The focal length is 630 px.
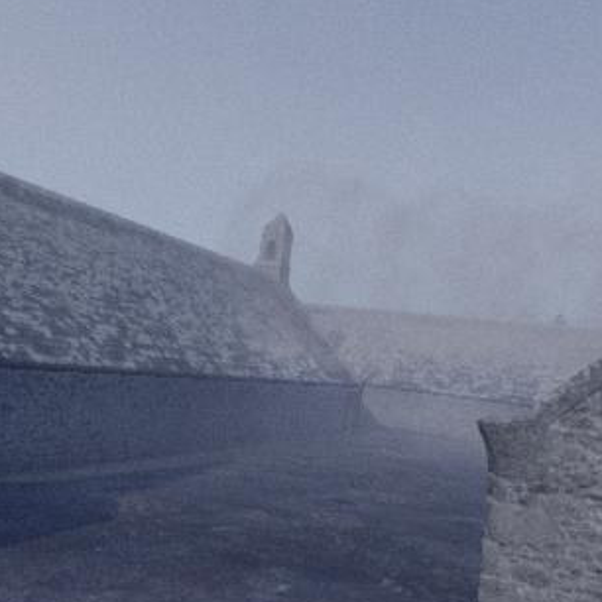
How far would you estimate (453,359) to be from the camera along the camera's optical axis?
1871 inches

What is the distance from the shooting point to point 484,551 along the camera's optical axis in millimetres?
8408

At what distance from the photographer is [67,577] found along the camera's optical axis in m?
10.8

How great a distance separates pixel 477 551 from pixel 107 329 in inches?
523

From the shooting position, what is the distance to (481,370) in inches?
1801

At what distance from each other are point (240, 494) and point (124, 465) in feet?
14.8

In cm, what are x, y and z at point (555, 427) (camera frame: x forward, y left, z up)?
(820, -341, -168)

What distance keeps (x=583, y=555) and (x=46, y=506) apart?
37.8 feet

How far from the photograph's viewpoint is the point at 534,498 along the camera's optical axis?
8.20 m

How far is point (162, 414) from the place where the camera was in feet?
74.3

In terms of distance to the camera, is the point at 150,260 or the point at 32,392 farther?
the point at 150,260

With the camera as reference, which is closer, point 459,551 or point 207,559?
point 207,559

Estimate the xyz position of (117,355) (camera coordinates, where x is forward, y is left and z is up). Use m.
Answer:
(20.78, 5.66, -1.63)

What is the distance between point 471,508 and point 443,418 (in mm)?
25534

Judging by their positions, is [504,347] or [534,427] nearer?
[534,427]

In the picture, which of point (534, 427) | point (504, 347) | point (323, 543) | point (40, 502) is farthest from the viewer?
point (504, 347)

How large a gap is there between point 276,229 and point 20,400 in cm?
2538

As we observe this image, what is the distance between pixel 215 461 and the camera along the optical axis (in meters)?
23.2

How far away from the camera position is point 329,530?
602 inches

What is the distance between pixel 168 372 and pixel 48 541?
10.1 meters

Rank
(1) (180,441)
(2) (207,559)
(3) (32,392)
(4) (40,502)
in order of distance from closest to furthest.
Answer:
(2) (207,559), (4) (40,502), (3) (32,392), (1) (180,441)

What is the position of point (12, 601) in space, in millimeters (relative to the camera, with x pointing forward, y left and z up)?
(9714, 3965, -4165)

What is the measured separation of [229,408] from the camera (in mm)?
26321
